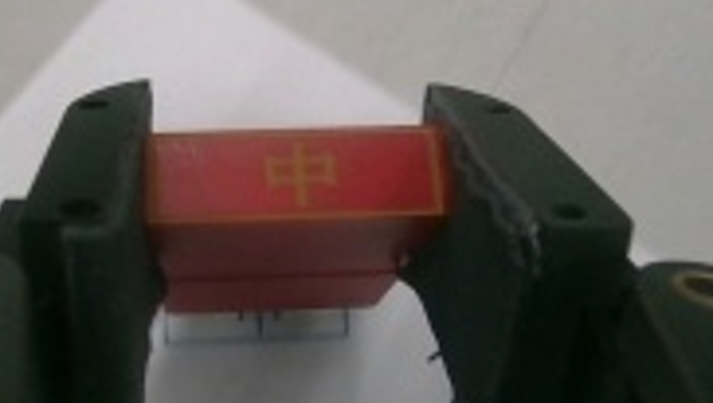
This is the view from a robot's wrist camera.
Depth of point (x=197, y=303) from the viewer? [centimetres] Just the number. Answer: 11.6
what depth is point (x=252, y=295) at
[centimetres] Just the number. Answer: 11.5
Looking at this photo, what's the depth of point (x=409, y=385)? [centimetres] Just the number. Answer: 13.6
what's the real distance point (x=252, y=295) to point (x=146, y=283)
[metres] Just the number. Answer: 0.023
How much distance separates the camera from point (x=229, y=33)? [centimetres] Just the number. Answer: 15.6
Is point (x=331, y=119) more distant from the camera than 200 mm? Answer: no
